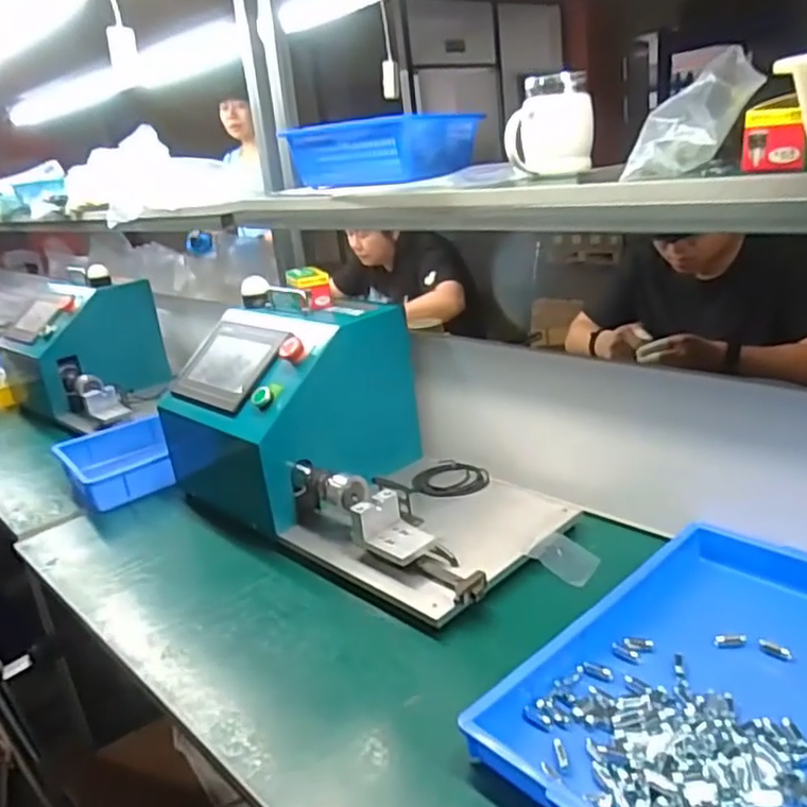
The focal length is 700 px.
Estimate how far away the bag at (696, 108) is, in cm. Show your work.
Edge pixels: (621, 182), (754, 67)
Real span: about 17.9 cm
Apparent span = sqrt((754 - 621)^2 + (182 - 67)^2) = 176 px
Distance = focal length * real span / apparent span = 700 * 17.9 / 176 = 71.2 cm
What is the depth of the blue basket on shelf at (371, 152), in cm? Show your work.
Edge pixels: (286, 140), (484, 118)
Real span: about 33.6 cm
Apparent span = sqrt((484 - 286)^2 + (140 - 118)^2) = 199 px
Distance = focal length * real span / apparent span = 700 * 33.6 / 199 = 118.2 cm
